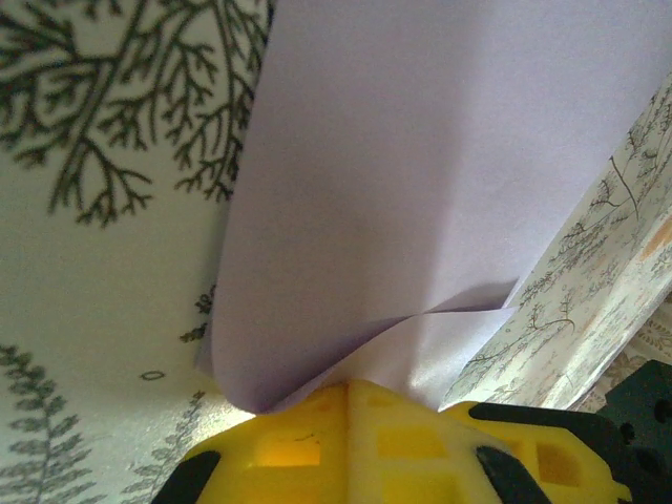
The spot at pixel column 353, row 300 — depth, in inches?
I'd say 3.0 inches.
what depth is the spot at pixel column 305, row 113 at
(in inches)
It's about 1.9 inches away.
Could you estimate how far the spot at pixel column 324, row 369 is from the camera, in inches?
I'd estimate 3.3 inches.
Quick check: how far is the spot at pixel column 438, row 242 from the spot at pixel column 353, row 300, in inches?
Best guess: 0.9 inches.
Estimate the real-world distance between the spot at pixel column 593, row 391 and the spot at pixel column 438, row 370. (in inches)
About 25.5 inches.
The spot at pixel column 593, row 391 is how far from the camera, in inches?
It's about 24.8 inches away.
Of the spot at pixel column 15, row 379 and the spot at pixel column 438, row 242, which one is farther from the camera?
The spot at pixel column 438, row 242, by depth.
